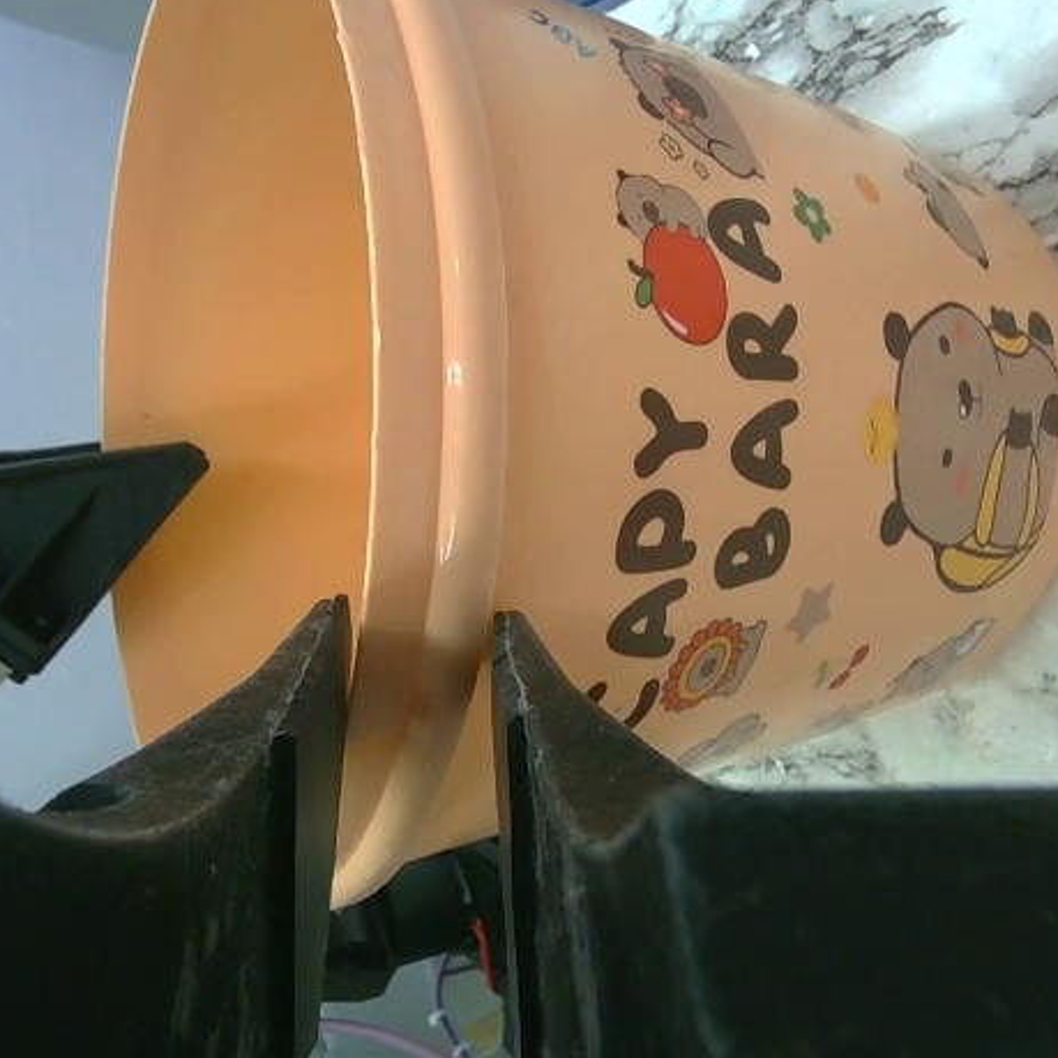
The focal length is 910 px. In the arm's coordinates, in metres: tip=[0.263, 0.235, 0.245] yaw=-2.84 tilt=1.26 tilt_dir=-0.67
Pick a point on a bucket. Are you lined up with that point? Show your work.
Bucket: at (547, 319)
Where the gripper would land if it went straight down: (629, 616)
Gap right in the picture ≈ 0.011 m, after correcting for the viewing angle (in raw pixels, the point is left of the landing spot)
Gap up in the picture ≈ 0.051 m
Picture right, in the arm's axes = (cos(yaw), sin(yaw)) = (cos(-2.84), sin(-2.84)) = (-0.955, -0.297)
Picture up, in the arm's axes = (-sin(yaw), cos(yaw)) = (0.297, -0.955)
Move = gap right · picture right + gap up · picture up = 0.011 · (-0.955, -0.297) + 0.051 · (0.297, -0.955) = (0.005, -0.052) m
Target = tip + move = (0.263, 0.235) + (0.005, -0.052) = (0.268, 0.183) m
Length of the move = √(0.005² + (-0.052)²) = 0.052 m
Lined up (within 0.02 m)? 0.052 ≥ 0.02, so no
